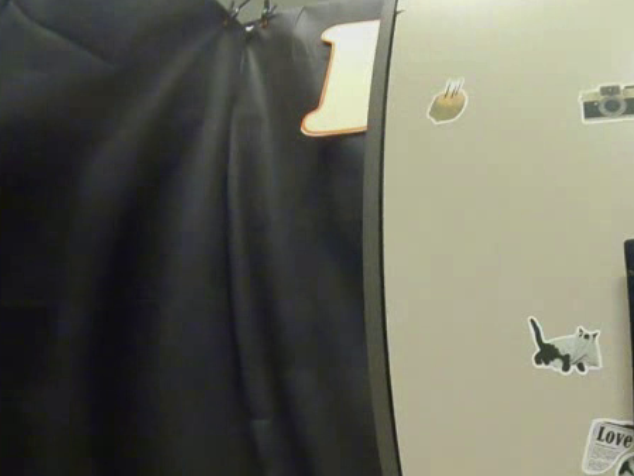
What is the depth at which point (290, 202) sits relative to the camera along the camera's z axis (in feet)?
2.691

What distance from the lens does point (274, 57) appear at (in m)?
0.914

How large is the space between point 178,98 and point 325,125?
28.9 centimetres

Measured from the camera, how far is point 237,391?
724 millimetres

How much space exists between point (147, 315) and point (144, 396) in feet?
0.429

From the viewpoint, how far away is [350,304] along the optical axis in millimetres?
748

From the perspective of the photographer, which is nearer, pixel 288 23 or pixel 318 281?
pixel 318 281

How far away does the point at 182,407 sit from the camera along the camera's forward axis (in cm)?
64.8

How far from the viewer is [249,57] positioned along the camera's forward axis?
3.088 feet

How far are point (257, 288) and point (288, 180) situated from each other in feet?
0.727

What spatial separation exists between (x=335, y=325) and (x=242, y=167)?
380 millimetres

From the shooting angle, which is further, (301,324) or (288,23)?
(288,23)

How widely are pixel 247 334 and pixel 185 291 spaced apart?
0.137 meters

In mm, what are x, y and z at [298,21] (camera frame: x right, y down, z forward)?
(-99, -540, 918)

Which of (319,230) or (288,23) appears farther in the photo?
(288,23)

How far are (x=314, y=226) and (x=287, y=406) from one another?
0.350 meters

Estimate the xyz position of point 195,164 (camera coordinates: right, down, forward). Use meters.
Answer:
(-0.230, -0.152, 0.796)

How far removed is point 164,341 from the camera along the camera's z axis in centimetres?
66.8

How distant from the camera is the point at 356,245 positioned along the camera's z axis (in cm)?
75.9

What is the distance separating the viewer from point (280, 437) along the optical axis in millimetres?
716

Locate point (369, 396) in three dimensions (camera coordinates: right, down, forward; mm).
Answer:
(76, 295, 711)
